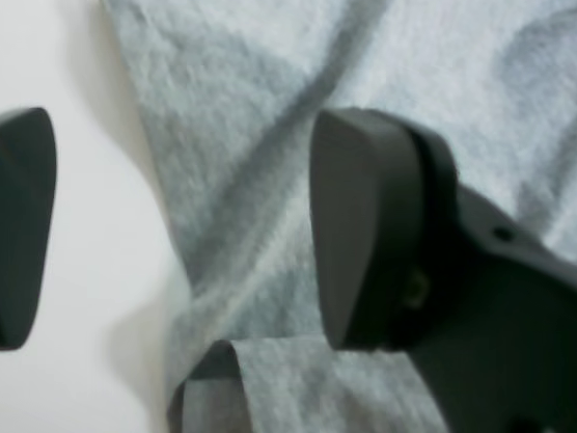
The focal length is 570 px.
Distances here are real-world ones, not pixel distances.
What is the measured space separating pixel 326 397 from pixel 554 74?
19.7cm

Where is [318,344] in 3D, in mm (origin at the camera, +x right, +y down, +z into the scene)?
(11, 54, 250)

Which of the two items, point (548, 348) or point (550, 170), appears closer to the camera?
point (548, 348)

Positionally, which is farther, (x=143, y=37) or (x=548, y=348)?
(x=143, y=37)

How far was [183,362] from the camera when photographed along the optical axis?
0.799 feet

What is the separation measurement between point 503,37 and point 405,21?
0.054 metres

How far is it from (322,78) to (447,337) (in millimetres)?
210

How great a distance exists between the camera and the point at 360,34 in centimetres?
28.5

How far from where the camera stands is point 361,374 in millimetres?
246

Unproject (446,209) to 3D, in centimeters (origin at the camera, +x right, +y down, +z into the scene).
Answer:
(2.2, -0.1, 8.4)

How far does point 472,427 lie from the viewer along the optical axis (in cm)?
8.6

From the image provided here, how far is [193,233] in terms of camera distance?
0.850 feet

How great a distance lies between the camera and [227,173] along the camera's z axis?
0.266m

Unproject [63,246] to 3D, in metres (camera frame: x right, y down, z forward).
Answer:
(-0.104, 0.014, 0.248)

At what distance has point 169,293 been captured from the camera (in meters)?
0.255

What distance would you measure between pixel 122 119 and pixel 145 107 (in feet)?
0.042

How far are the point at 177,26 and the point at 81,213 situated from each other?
0.103 m

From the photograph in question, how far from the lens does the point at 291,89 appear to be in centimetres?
27.5

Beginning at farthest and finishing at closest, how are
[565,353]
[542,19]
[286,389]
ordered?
[542,19], [286,389], [565,353]

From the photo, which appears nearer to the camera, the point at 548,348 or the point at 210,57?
the point at 548,348

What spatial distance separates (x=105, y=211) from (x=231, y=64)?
94 millimetres

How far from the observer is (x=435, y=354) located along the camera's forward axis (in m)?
0.091

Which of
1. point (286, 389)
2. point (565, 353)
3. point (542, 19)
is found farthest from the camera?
point (542, 19)
